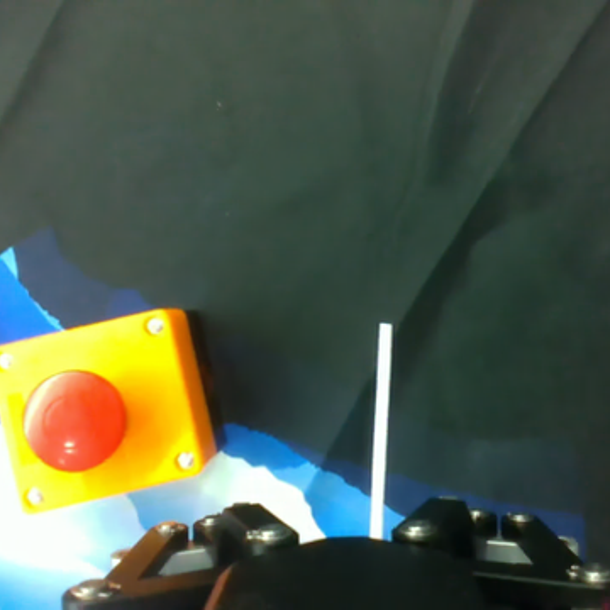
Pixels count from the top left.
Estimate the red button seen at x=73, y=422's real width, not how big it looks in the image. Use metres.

0.038 metres

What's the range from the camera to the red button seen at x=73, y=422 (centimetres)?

29.7 centimetres

